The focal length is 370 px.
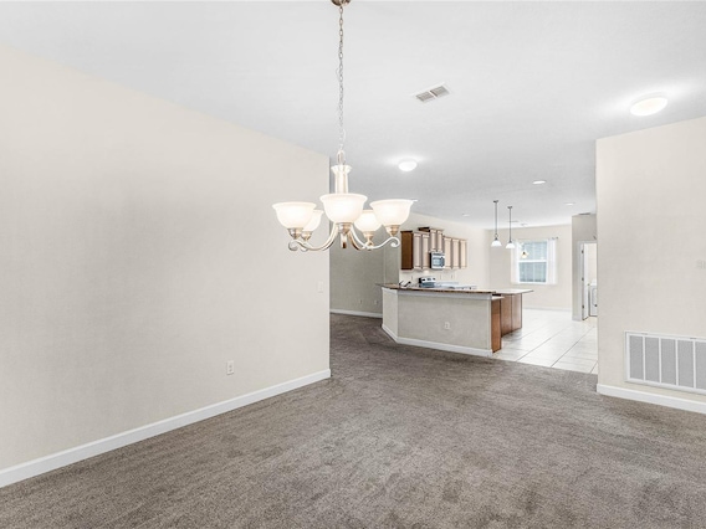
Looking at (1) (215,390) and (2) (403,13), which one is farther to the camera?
(1) (215,390)

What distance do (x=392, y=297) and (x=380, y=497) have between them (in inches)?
197

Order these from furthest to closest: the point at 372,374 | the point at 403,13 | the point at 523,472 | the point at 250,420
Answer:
the point at 372,374
the point at 250,420
the point at 523,472
the point at 403,13

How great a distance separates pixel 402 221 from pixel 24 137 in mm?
2347

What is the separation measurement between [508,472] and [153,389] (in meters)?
2.56

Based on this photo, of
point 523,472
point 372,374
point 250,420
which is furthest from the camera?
point 372,374

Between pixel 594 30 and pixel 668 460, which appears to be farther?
pixel 668 460

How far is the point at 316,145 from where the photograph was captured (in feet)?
13.0

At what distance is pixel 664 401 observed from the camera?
356 centimetres

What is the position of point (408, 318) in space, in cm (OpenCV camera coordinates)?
(93, 92, 641)

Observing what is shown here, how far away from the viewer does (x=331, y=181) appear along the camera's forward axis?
18.8ft

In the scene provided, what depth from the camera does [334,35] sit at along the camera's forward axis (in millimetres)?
2100

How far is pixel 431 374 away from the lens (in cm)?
456

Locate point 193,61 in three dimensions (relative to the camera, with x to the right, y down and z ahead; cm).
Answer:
(-102, -129, 236)

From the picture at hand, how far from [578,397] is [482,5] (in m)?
3.58

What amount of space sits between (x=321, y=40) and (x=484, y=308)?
14.7ft

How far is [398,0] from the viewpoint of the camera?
73.0 inches

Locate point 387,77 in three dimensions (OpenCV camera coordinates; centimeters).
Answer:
(23, -128, 258)

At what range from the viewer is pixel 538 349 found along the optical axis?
6.00 m

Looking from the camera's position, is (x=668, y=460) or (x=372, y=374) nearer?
(x=668, y=460)

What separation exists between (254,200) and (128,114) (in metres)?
1.20

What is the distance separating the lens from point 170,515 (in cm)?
193

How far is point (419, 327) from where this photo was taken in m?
6.26
